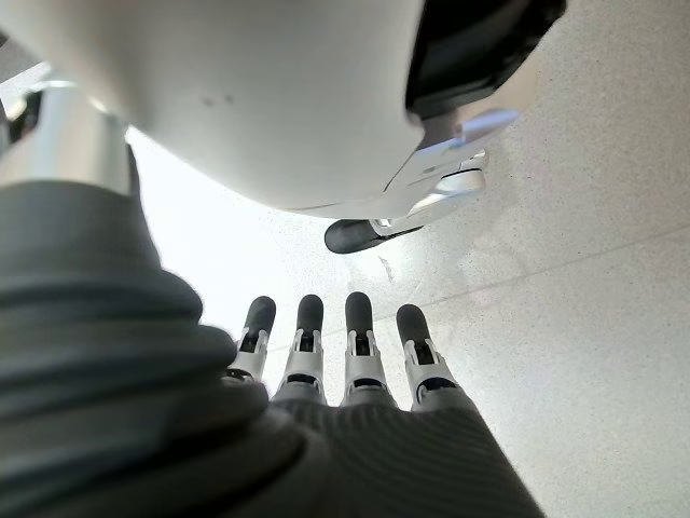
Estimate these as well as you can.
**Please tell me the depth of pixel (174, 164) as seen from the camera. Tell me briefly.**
64.6 centimetres from the camera.

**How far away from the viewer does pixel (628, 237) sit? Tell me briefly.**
60.3 centimetres or so.

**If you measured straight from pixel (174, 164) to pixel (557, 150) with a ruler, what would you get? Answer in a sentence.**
It comes to 68.6 centimetres.

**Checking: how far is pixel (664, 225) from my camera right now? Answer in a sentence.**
Pixel (664, 225) sits about 59.8 centimetres away.

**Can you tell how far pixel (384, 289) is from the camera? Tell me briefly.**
63.8 centimetres, roughly.

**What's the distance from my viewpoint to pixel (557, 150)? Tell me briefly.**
Around 59.8 centimetres.

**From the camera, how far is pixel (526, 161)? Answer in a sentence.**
That's 60.2 centimetres.

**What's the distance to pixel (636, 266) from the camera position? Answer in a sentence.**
It's 60.6 centimetres away.

